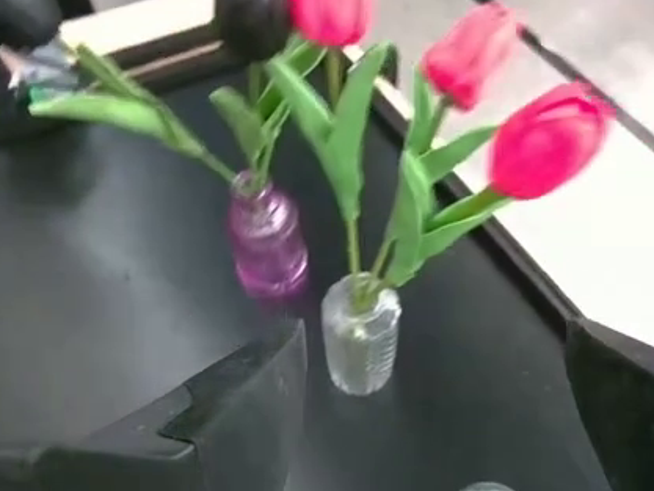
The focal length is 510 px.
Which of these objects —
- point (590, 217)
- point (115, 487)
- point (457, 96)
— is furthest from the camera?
point (590, 217)

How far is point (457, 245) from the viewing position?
0.51m

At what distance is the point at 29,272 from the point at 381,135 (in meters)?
0.38

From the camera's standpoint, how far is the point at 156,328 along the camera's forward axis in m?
0.48

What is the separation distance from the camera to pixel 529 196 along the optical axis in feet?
0.57

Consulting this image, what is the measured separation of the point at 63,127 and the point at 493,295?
51.1cm

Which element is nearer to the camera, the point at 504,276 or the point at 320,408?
the point at 320,408

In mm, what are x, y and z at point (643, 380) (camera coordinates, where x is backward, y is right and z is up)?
(-72, 49, -21)

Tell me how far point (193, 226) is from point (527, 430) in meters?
0.37

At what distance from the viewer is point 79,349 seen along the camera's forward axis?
0.47m

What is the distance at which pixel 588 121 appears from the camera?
5.93 inches

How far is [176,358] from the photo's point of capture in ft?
1.52

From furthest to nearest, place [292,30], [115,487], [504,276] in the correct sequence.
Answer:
[504,276] → [292,30] → [115,487]

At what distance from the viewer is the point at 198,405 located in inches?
2.73

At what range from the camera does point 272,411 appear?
8.3cm

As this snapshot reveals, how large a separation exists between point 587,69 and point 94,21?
1889mm

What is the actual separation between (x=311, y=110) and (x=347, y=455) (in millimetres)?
281

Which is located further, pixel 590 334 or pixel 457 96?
pixel 457 96

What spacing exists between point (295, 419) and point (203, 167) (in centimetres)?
51.3

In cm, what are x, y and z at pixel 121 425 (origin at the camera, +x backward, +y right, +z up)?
(-6.6, -2.5, -2.2)

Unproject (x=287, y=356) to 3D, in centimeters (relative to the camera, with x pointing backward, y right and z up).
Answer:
(-8.8, -0.6, -1.9)

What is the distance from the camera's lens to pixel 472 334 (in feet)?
1.50

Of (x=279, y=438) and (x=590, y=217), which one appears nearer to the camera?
(x=279, y=438)
